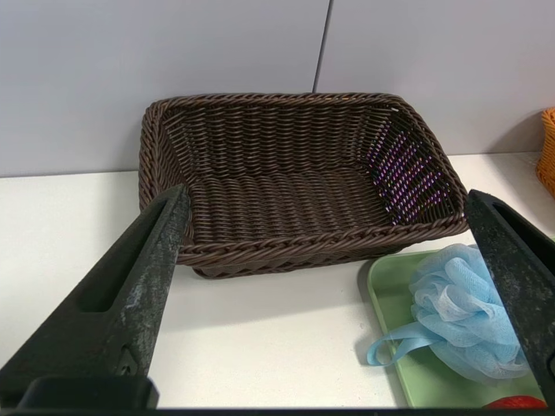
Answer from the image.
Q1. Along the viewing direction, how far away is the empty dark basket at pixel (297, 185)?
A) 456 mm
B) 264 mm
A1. A)

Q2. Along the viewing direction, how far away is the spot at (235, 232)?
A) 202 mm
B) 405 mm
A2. B)

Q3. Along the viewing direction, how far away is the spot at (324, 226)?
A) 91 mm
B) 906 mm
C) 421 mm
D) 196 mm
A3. C)

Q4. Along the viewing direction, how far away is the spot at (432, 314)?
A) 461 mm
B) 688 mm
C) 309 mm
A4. C)

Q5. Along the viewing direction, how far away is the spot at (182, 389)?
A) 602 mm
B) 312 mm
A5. B)

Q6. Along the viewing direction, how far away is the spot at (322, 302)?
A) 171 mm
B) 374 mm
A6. B)

